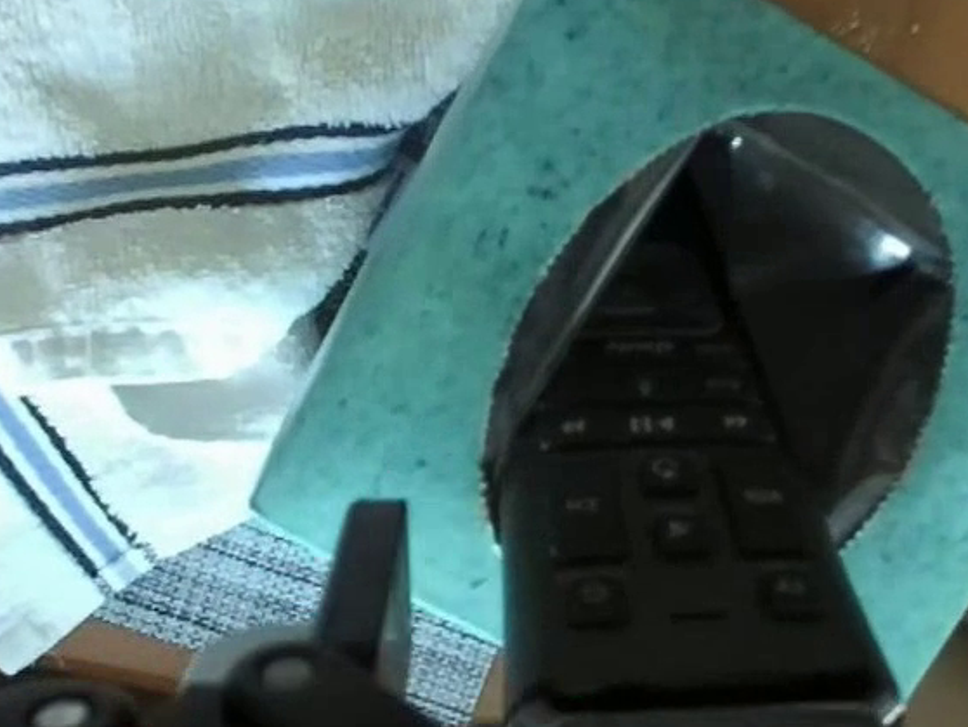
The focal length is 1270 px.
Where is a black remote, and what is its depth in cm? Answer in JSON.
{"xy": [705, 694], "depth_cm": 15.8}
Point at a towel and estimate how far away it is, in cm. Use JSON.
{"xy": [11, 23], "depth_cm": 28.1}
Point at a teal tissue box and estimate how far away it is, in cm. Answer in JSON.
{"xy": [642, 52], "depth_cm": 19.1}
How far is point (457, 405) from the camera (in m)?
0.20
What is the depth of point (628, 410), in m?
0.20
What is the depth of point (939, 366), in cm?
20.1
